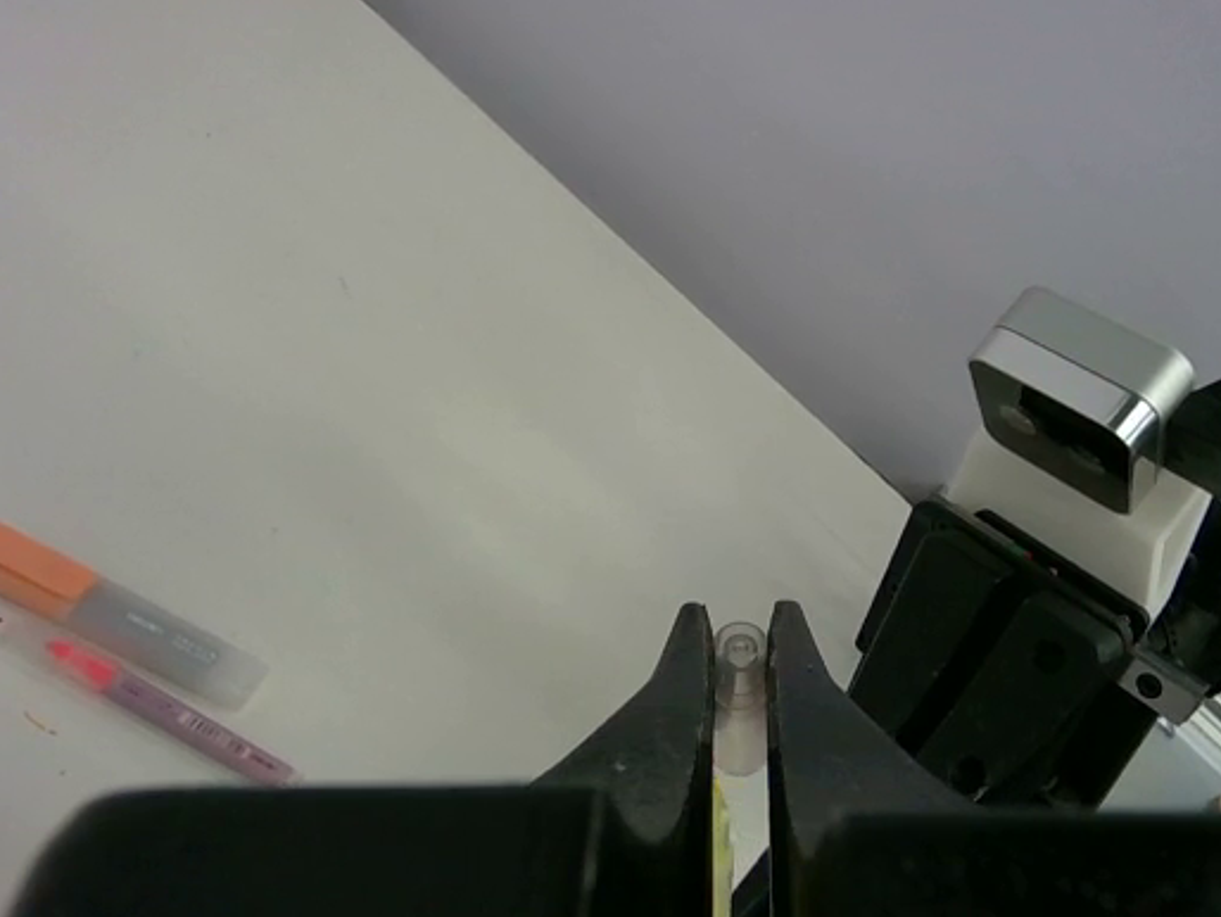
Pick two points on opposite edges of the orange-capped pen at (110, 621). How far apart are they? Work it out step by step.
True size ~ 2.3 cm
Endpoints: (98, 646), (126, 591)
Size in pixels = sqrt((126 - 98)**2 + (646 - 591)**2) = 62 px
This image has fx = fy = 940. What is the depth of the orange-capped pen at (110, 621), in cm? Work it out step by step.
Distance from the camera = focal length * true size / size in pixels = 940 * 2.3 / 62 = 34.9 cm
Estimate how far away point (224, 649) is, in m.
0.38
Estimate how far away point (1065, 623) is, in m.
0.20
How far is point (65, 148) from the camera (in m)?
0.50
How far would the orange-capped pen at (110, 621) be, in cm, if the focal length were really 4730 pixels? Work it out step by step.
Distance from the camera = focal length * true size / size in pixels = 4730 * 2.3 / 62 = 175.5 cm
